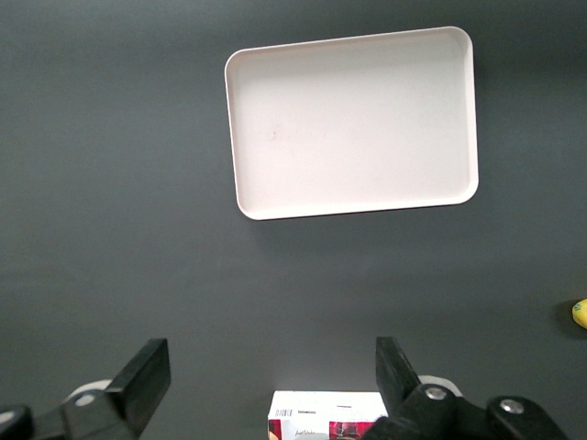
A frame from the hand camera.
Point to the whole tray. (353, 124)
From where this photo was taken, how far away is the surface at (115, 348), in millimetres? Looks like 624 mm.
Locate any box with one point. (326, 416)
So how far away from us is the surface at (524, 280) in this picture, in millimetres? 563 mm from the camera.
